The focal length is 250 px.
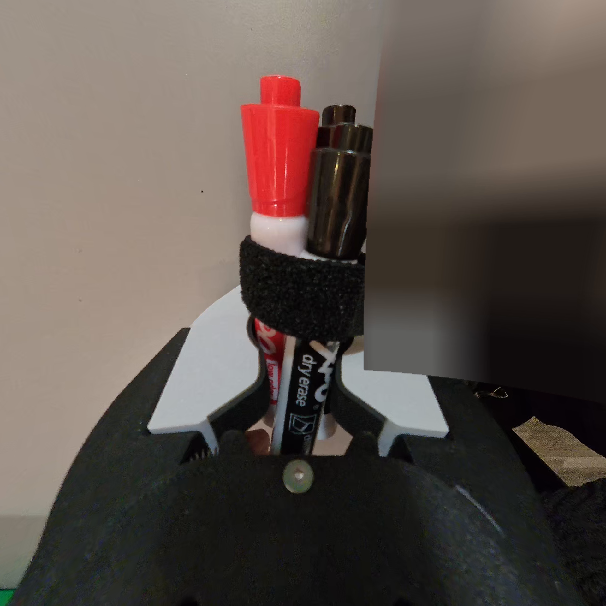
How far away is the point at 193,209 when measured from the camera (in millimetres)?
128

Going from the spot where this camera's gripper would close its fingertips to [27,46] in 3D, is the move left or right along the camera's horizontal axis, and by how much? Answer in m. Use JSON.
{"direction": "left", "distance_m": 0.107}

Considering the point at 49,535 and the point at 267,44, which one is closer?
the point at 49,535

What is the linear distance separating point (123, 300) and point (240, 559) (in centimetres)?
13.9

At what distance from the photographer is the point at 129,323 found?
5.69 inches

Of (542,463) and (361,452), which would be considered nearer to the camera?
(361,452)

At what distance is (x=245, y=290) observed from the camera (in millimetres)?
74

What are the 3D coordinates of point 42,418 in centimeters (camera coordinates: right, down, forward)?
(-16.2, 7.2, 15.8)

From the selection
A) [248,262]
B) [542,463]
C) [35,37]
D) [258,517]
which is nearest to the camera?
[258,517]

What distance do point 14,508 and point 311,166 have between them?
29.7 cm

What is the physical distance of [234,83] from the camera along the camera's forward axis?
11.2cm

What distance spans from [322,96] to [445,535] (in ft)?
0.51

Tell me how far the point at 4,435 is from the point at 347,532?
0.23 metres

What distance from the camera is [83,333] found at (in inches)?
5.63

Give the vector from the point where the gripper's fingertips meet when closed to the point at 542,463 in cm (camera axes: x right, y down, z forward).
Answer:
(27.2, 19.1, 14.3)

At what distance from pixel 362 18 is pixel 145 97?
100mm

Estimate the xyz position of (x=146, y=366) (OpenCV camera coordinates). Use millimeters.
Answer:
(-49, 20, 79)

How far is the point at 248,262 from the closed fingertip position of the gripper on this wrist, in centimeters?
7.7

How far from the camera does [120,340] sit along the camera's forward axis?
14.7cm

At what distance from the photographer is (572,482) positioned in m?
1.27

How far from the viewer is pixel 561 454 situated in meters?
1.19

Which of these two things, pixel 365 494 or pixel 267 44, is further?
pixel 267 44

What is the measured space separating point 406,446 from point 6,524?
29.7 cm

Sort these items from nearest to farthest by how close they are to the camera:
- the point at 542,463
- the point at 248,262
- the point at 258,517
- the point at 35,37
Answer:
the point at 258,517 → the point at 248,262 → the point at 35,37 → the point at 542,463

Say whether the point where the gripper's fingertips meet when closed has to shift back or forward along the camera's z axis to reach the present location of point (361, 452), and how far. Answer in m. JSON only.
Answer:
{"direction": "back", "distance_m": 0.088}

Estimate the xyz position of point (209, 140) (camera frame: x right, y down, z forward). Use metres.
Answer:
(-0.044, -0.076, 0.119)

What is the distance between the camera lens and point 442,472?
2.13 inches
